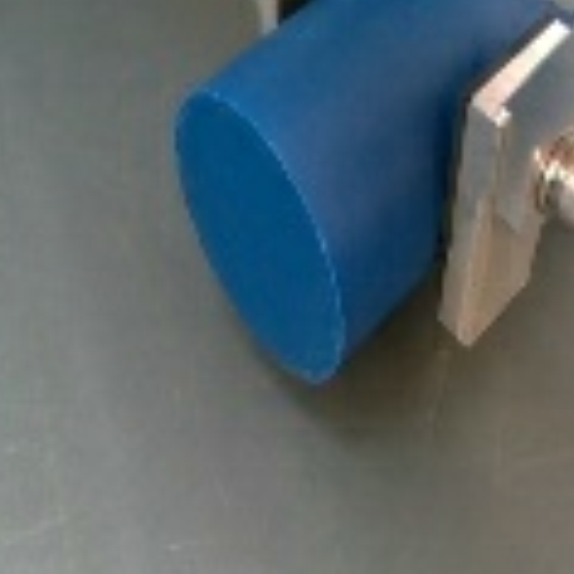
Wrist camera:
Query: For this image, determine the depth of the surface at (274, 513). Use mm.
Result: about 136 mm
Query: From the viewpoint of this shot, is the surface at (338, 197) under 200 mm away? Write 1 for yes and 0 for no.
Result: 1
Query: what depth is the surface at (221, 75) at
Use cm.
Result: about 12.3 cm
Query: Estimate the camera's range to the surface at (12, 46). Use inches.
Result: about 7.8 in
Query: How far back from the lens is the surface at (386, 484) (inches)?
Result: about 5.4 in
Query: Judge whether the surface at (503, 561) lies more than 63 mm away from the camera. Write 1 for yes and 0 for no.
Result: 1
